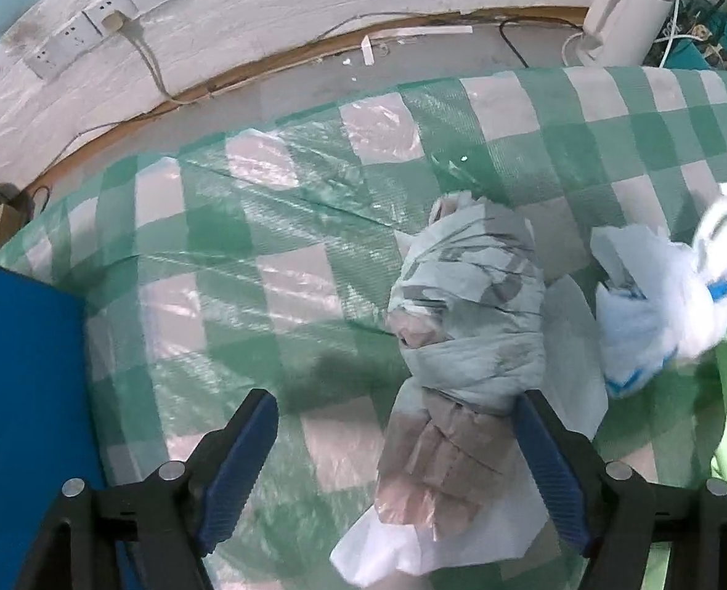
Estimate the distance between the camera and the white sheet seen at (574, 363). 0.127 metres
hey which is further back, point (181, 343) or point (212, 438) point (181, 343)
What is the distance between the camera and point (563, 52)? 0.582 metres
How far into the scene is point (196, 128), counting from the camera? 0.659 metres
Measure the white sheet seen at (574, 363) to point (117, 287), straight line. 0.208 metres
Distance of point (504, 410) from camera < 0.05 metres? no
Can you tell how much farther the camera is from point (117, 287) than from point (361, 571)? 0.044 metres
